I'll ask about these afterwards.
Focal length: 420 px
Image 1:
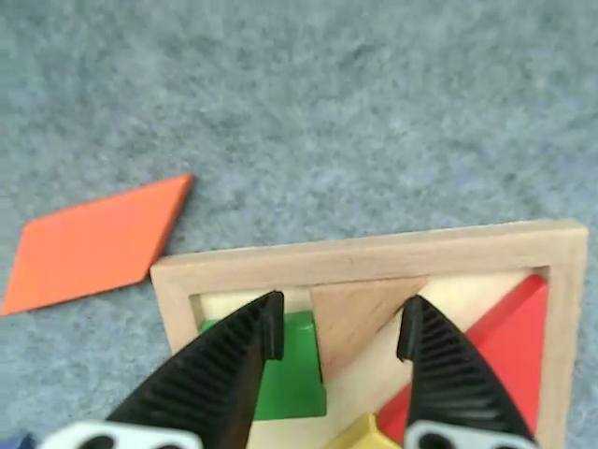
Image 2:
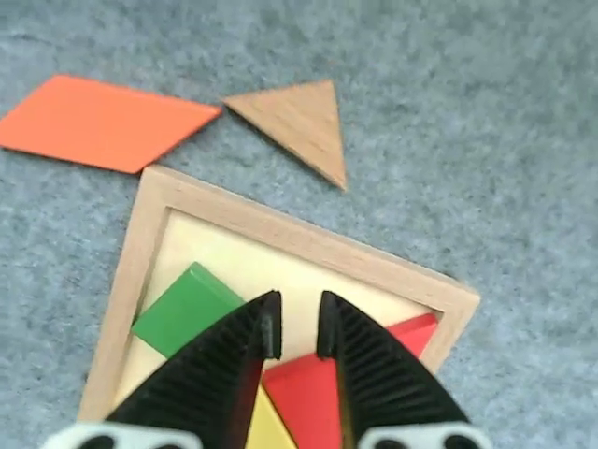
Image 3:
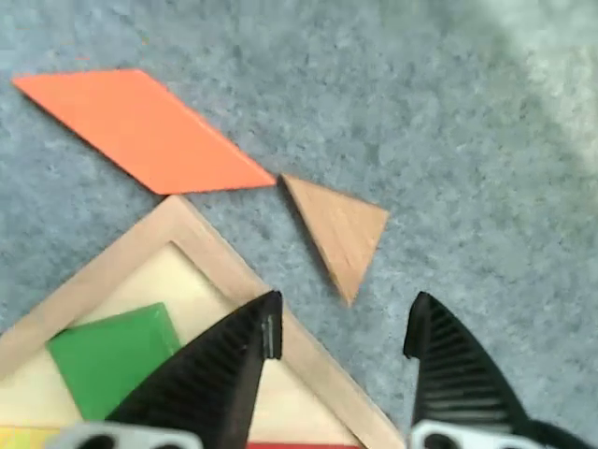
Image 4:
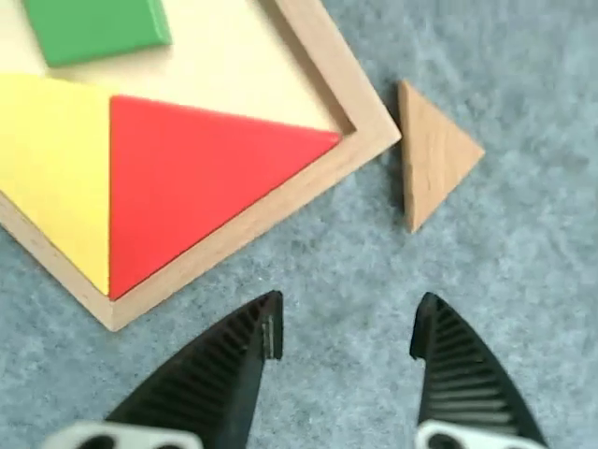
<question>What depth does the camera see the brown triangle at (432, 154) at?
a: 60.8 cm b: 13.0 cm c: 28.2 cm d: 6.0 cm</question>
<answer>b: 13.0 cm</answer>
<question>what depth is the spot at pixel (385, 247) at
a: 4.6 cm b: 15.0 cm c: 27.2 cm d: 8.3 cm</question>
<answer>b: 15.0 cm</answer>
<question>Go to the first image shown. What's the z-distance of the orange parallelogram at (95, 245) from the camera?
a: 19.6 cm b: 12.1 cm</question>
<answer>b: 12.1 cm</answer>
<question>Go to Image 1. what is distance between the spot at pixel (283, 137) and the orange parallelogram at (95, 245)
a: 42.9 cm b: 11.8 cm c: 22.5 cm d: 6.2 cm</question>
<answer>d: 6.2 cm</answer>
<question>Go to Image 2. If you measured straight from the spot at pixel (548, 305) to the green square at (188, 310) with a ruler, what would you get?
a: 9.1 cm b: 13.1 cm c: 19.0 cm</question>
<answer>b: 13.1 cm</answer>
